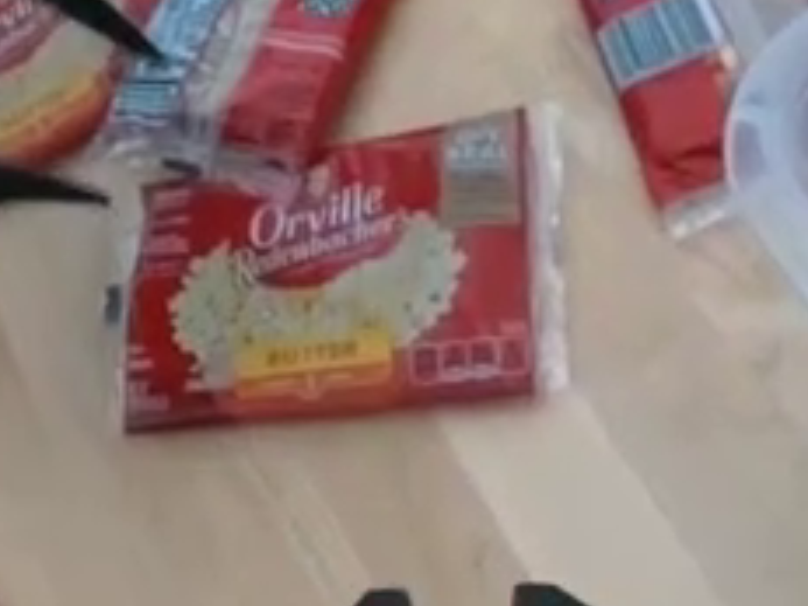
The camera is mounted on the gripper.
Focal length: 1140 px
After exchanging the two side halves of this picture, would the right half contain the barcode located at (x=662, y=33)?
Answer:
no
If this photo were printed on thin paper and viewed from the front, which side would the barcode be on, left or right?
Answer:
right
